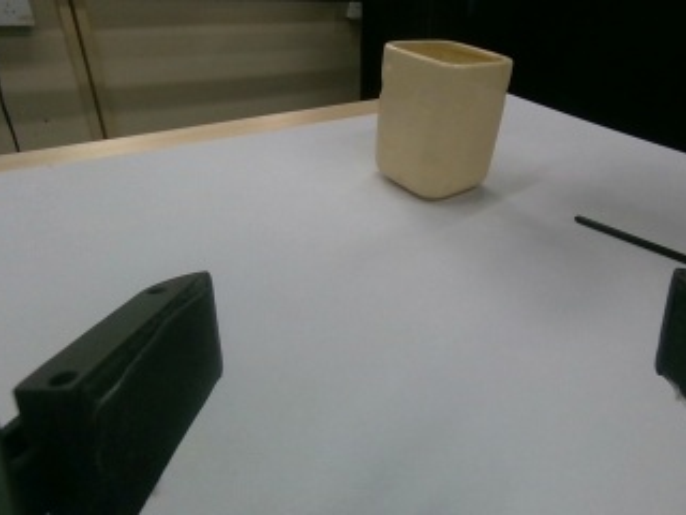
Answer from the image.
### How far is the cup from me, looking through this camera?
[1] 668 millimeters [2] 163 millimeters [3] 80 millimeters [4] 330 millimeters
[4]

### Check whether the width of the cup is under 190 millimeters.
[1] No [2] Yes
[2]

